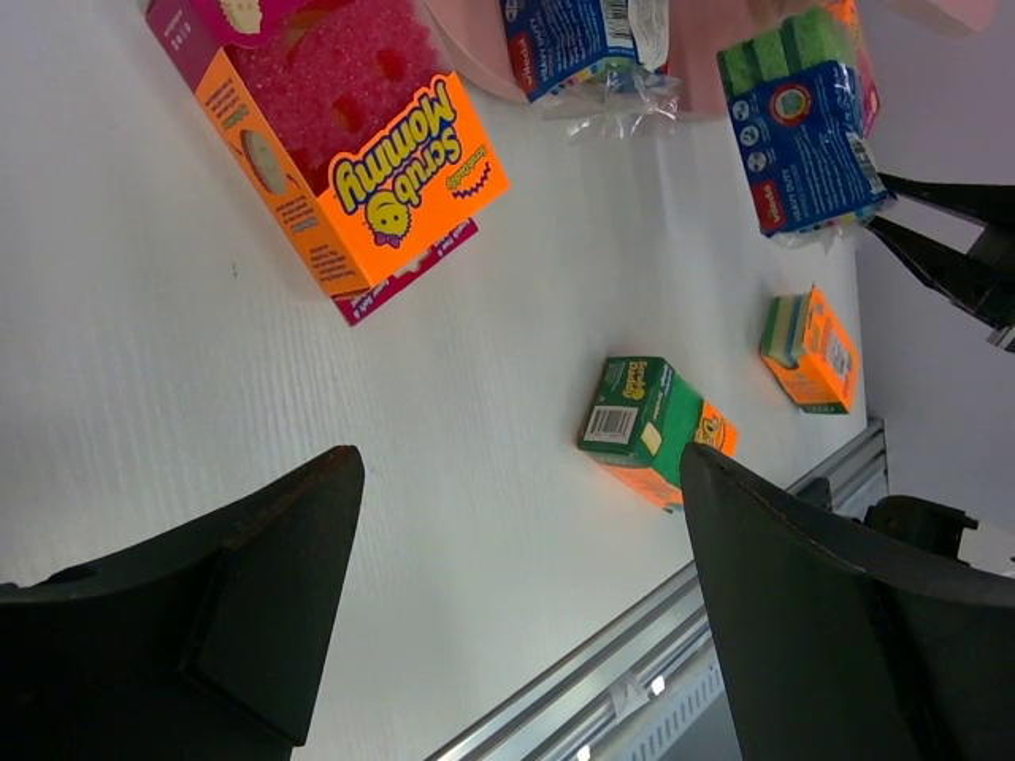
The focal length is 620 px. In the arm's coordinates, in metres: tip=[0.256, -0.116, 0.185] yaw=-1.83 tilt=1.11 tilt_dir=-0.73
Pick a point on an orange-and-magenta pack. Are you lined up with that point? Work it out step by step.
Orange-and-magenta pack: pixel (341, 159)
Where the gripper would land if it went straight down: (264, 441)
Gap right in the image ≈ 0.013 m
Gap up in the image ≈ 0.119 m
Image right, in the arm's axes = (cos(yaw), sin(yaw)) = (cos(-1.83), sin(-1.83)) = (-0.256, -0.967)
Image up, in the arm's axes = (-sin(yaw), cos(yaw)) = (0.967, -0.256)
Move = gap right × image right + gap up × image up = 0.013 × (-0.256, -0.967) + 0.119 × (0.967, -0.256) = (0.112, -0.043) m
New position = tip + move = (0.256, -0.116) + (0.112, -0.043) = (0.368, -0.159) m
Length of the move = √(0.112² + (-0.043)²) = 0.120 m
Lined up (within 0.02 m)? 0.120 ≥ 0.02, so no
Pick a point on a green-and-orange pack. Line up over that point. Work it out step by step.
Green-and-orange pack: pixel (651, 430)
Where the gripper would land if it went straight down: (264, 441)
Gap right in the image ≈ 0.226 m
Gap up in the image ≈ 0.003 m
Image right, in the arm's axes = (cos(yaw), sin(yaw)) = (cos(-1.83), sin(-1.83)) = (-0.256, -0.967)
Image up, in the arm's axes = (-sin(yaw), cos(yaw)) = (0.967, -0.256)
Move = gap right × image right + gap up × image up = 0.226 × (-0.256, -0.967) + 0.003 × (0.967, -0.256) = (-0.055, -0.219) m
New position = tip + move = (0.256, -0.116) + (-0.055, -0.219) = (0.201, -0.335) m
Length of the move = √((-0.055)² + (-0.219)²) = 0.226 m
Lined up already (within 0.02 m)? 0.226 ≥ 0.02, so no
